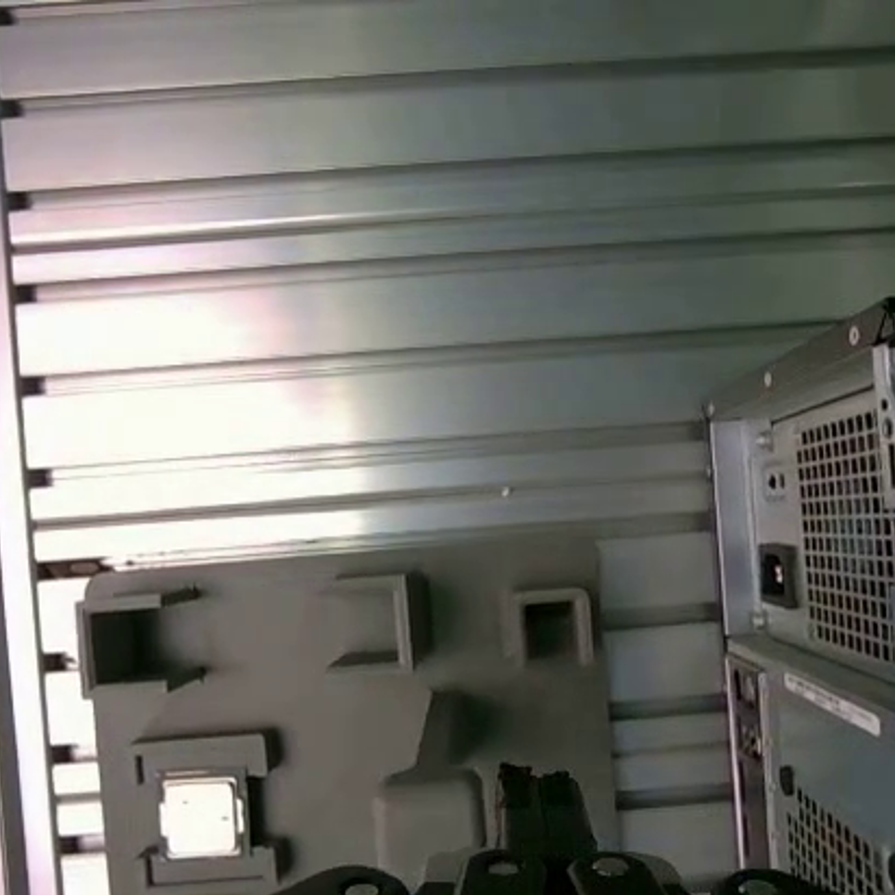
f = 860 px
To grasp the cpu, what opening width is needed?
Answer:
about 3.5cm
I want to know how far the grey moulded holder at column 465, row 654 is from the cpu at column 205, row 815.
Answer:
about 12.5cm
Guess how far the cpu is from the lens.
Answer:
about 35.2cm
